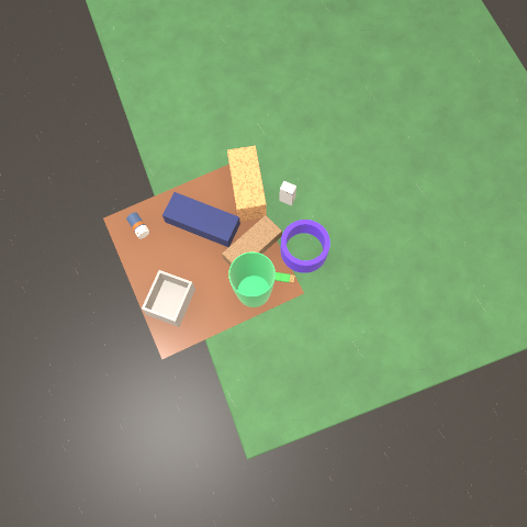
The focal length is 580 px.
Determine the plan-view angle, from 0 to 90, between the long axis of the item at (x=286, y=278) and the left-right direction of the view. Roughly 9 deg.
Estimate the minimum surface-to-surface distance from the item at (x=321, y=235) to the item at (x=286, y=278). Roughly 1.1cm.
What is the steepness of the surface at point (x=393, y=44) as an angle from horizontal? Roughly 0 deg.
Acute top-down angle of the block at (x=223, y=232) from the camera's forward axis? Roughly 65 deg.
